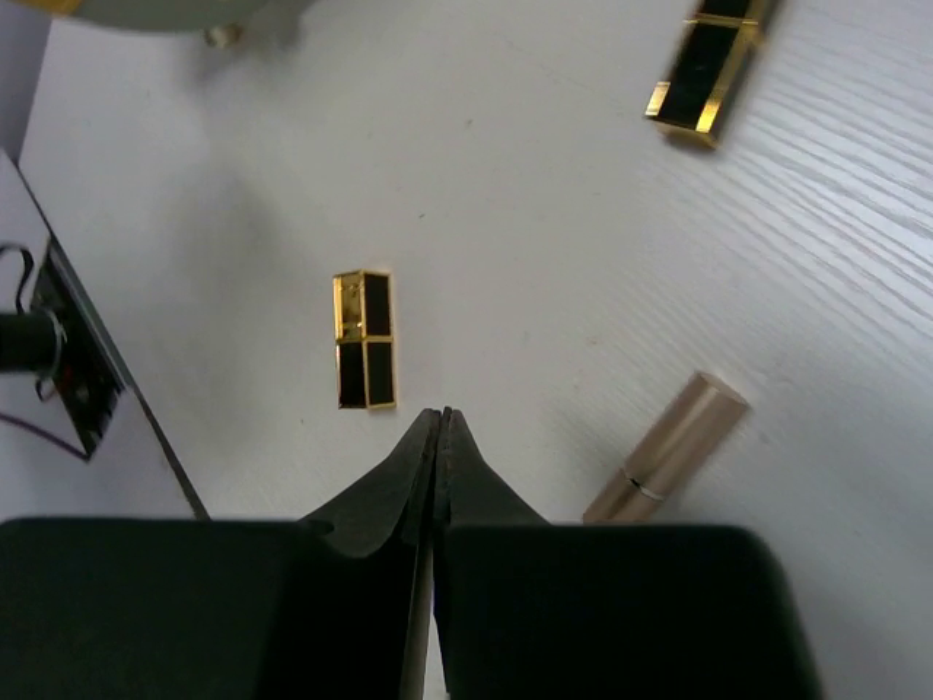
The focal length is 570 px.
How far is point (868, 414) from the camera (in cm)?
19.1
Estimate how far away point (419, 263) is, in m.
0.306
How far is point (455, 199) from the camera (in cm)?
29.1
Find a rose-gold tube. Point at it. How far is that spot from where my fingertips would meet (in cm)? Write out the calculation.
Where the fingertips would meet: pixel (442, 422), depth ≈ 14.9 cm
Rose-gold tube: pixel (668, 448), depth ≈ 21.4 cm
Ahead = object depth - fingertip depth = 21.4 - 14.9 = 6.5 cm
Right of the fingertips ≈ 8.2 cm
Down from the fingertips ≈ 1.7 cm
Distance = √(ahead² + right² + down²) = √(6.5² + 8.2² + 1.7²) = 10.6 cm
